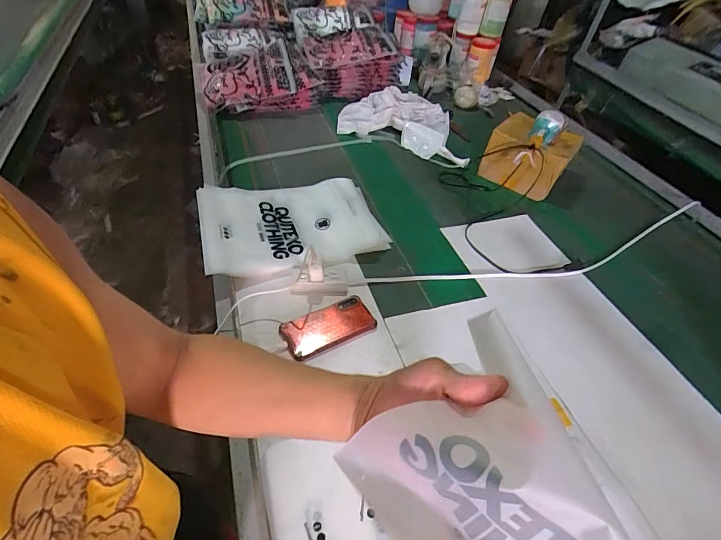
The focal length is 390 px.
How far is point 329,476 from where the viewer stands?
0.522 meters

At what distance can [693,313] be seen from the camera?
0.851 meters

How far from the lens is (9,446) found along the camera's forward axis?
0.637 feet

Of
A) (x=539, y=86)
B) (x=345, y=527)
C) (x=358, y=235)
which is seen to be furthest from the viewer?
(x=539, y=86)

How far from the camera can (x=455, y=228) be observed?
3.118 ft

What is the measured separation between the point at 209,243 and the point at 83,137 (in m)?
2.062

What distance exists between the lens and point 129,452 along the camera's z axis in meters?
0.278

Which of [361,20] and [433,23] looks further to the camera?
[433,23]

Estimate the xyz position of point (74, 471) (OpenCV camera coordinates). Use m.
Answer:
(-0.179, 0.127, 0.241)

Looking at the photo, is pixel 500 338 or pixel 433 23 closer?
pixel 500 338

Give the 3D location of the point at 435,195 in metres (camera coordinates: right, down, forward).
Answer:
(0.207, -0.206, 1.057)

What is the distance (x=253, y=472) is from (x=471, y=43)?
1716 mm

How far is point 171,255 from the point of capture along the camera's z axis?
205.8 centimetres

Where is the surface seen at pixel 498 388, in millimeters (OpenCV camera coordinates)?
(103, 88, 287)

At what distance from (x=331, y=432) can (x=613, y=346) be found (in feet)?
2.119

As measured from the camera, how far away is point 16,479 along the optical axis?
0.199m

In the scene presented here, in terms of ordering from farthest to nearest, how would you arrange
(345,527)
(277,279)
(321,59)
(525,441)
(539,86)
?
(539,86) > (321,59) > (277,279) > (345,527) > (525,441)

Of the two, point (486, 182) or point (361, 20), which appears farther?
point (361, 20)

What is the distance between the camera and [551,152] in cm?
100.4

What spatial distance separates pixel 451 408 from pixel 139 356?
26.4 centimetres

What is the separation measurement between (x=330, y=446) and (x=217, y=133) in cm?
101.0

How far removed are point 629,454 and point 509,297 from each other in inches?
12.94

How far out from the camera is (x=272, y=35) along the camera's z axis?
1.332 metres
